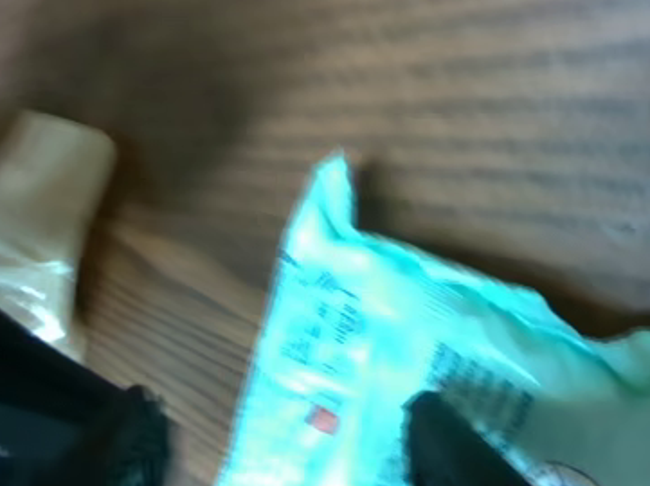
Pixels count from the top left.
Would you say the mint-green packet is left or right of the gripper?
right
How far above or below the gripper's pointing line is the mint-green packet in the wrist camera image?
8mm up
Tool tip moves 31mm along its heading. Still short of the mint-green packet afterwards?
no
